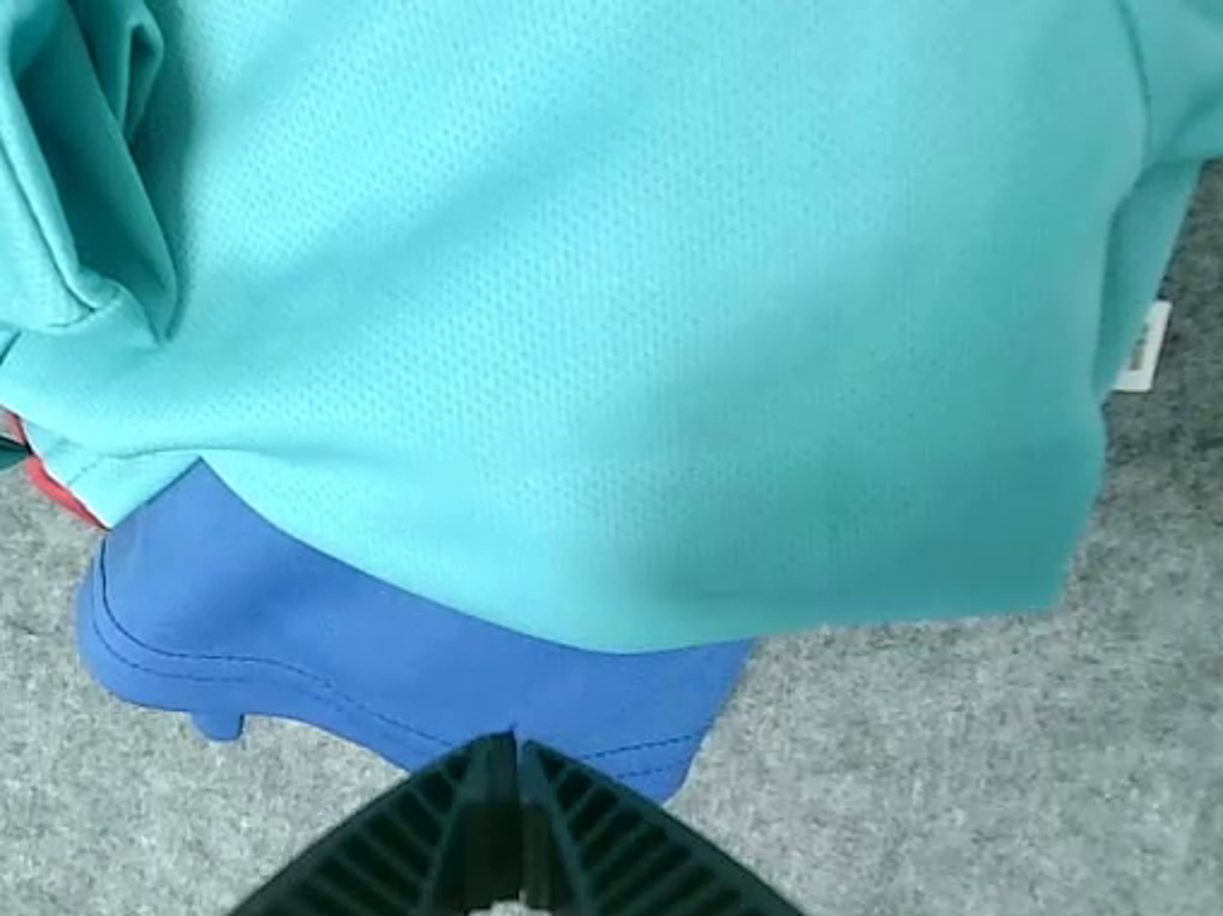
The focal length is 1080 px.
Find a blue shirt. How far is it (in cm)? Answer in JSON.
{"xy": [349, 635], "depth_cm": 19.3}
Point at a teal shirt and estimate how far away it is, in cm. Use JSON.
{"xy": [611, 311], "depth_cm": 14.0}
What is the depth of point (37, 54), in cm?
14.3
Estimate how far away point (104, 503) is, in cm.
20.9
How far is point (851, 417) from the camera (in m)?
0.142
